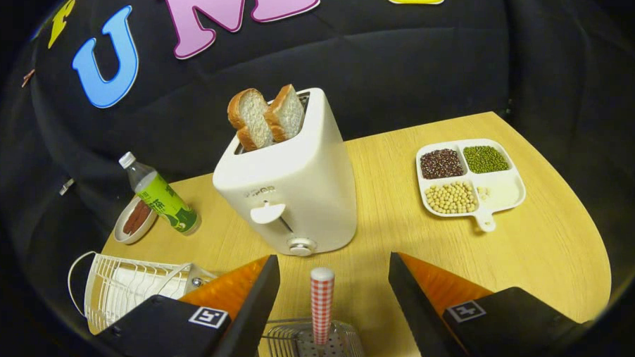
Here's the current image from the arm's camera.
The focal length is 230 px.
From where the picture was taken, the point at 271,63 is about four hundred forty-two millimetres away.
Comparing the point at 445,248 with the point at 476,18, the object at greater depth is the point at 476,18.
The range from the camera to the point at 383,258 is two hundred fifty-two millimetres.
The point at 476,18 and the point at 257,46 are five hundred seventy-two millimetres apart.
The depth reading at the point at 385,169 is three hundred seventy millimetres.
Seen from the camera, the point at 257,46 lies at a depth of four hundred eight millimetres.
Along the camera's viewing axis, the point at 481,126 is three hundred seventy-one millimetres out.
